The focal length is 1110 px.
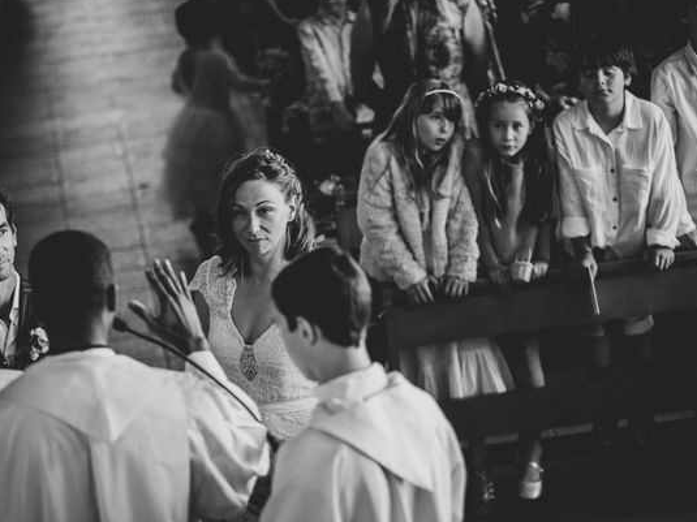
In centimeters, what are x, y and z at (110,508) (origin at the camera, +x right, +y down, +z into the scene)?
(-56, 59, 263)

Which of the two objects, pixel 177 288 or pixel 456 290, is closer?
pixel 177 288

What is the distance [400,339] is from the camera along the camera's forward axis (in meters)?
4.04

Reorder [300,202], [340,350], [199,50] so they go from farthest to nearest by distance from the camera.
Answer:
[199,50]
[300,202]
[340,350]

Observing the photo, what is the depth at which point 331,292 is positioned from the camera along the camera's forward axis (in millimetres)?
2582

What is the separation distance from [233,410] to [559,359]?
103 inches

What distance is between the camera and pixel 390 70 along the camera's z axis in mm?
5376

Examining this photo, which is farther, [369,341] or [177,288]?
[369,341]

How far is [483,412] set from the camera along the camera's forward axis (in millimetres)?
4110

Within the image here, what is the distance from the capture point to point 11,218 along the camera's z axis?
373 cm

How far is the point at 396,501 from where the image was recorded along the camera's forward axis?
8.43 feet

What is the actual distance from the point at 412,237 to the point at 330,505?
6.26 feet

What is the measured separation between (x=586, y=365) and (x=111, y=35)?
683 centimetres

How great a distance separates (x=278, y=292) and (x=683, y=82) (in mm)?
2694

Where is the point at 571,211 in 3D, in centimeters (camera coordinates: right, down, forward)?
(87, -19, 433)

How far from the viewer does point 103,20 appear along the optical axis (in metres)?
10.7

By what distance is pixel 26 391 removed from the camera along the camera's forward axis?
8.52ft

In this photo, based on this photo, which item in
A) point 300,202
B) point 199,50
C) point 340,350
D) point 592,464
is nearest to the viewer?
point 340,350

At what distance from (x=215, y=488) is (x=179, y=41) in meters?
7.86

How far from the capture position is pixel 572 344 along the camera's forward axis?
203 inches

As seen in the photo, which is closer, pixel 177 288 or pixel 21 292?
pixel 177 288

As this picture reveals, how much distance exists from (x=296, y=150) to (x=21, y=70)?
4588mm

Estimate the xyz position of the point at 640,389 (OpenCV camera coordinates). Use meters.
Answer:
(1.09, 0.48, 4.17)
